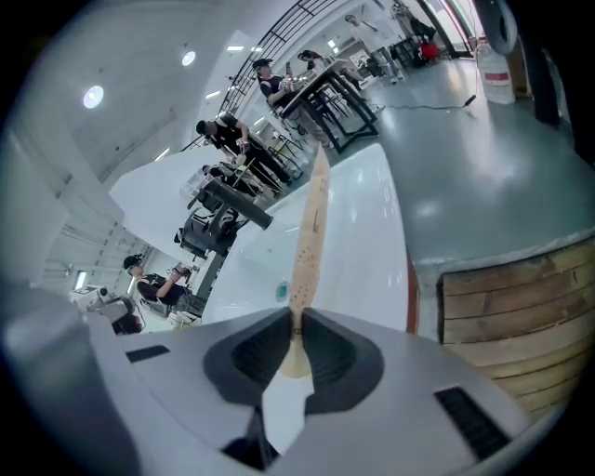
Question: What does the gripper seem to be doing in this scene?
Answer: Holding a long, thin object

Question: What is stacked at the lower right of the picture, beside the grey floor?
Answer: It looks like a set of brown wooden planks or slats.

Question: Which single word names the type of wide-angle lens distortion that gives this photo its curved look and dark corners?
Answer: Fisheye

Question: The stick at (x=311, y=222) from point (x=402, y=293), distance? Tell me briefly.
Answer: Roughly 8.9cm in a straight line.

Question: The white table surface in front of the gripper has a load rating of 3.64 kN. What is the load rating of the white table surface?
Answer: 3.64 kN

